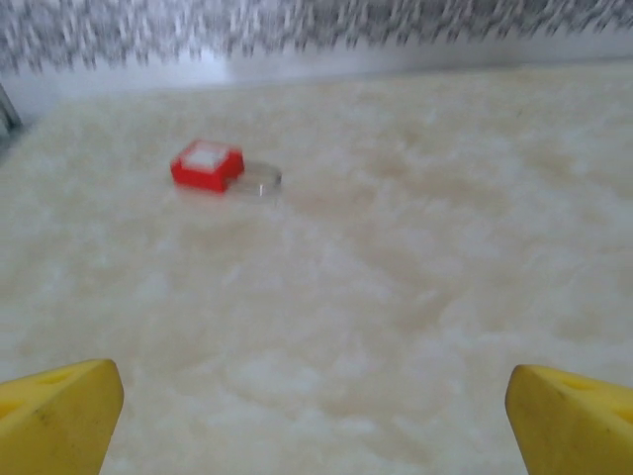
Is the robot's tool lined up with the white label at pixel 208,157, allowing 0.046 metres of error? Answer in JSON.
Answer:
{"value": false}
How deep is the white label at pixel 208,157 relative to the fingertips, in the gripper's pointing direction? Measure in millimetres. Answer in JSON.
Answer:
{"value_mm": 237}
